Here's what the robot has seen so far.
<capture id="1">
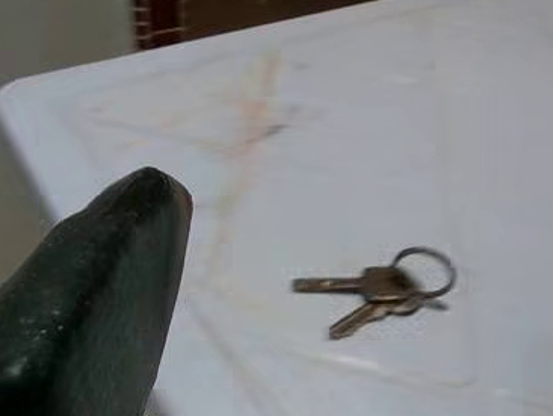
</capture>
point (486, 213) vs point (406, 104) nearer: point (486, 213)
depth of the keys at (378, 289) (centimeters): 26.4
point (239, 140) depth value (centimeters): 34.2
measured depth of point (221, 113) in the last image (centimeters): 36.1
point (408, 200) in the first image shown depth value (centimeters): 31.3
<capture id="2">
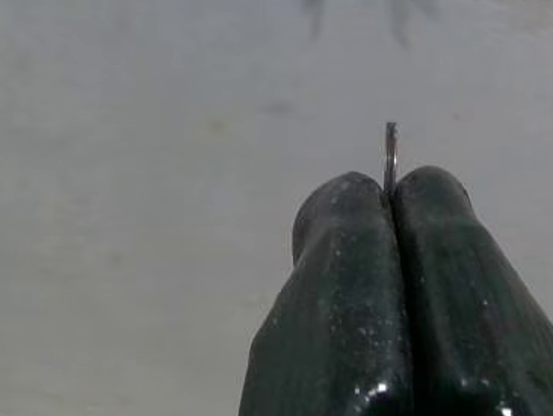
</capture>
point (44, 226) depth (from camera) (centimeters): 86.1
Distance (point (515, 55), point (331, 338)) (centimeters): 57.6
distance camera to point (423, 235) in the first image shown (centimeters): 29.4
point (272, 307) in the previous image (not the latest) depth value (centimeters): 25.7
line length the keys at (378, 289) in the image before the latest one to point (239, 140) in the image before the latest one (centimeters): 12.5
